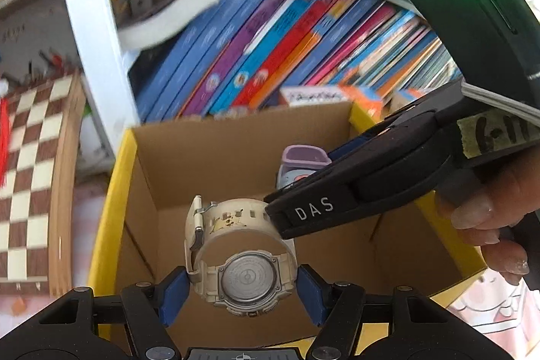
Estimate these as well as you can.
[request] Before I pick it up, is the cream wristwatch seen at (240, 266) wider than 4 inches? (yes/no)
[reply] no
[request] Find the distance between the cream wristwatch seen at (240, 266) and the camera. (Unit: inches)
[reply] ~5.1 inches
